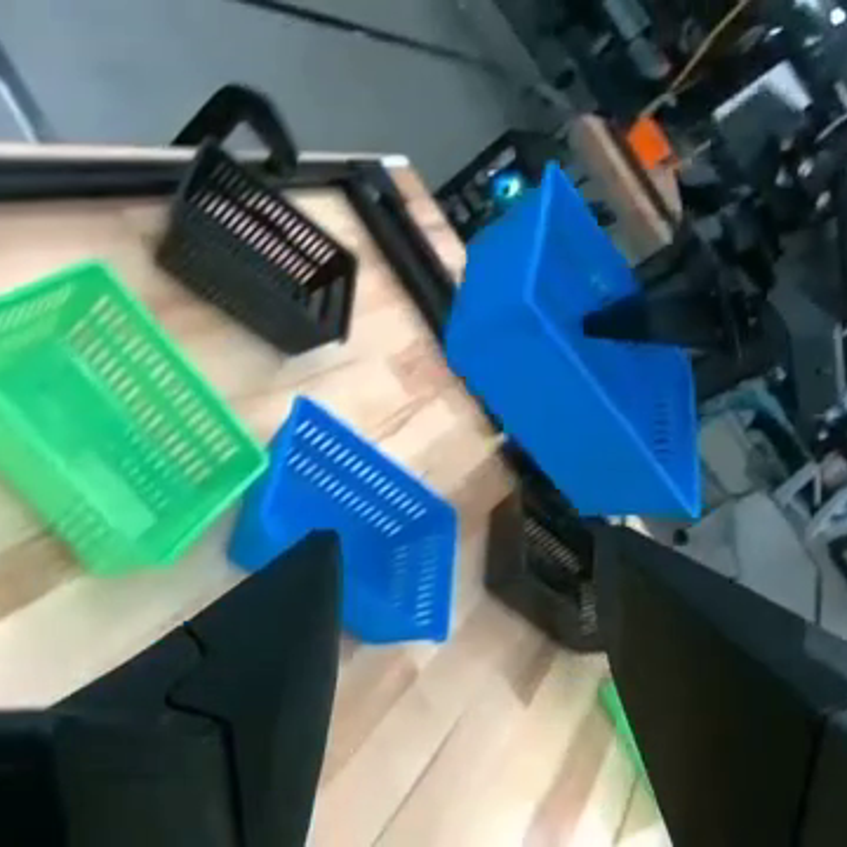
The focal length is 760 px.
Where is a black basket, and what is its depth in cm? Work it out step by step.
Location: (539, 556)
Endpoints: (532, 491), (545, 632)
Size in the image = sqrt((545 - 532)^2 + (632 - 491)^2) = 142 px
Actual size: about 13.9 cm
Depth = focal length * actual size / size in the image = 760 * 13.9 / 142 = 74.4 cm
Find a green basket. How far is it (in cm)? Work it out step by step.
Location: (74, 391)
Endpoints: (11, 482), (170, 339)
Size in the image = sqrt((170 - 11)^2 + (482 - 339)^2) = 214 px
Actual size: about 11.7 cm
Depth = focal length * actual size / size in the image = 760 * 11.7 / 214 = 41.6 cm
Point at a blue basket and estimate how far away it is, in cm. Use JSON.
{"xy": [330, 485], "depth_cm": 54.2}
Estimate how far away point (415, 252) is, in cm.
82.5
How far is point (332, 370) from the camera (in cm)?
64.2
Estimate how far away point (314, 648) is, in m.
0.085
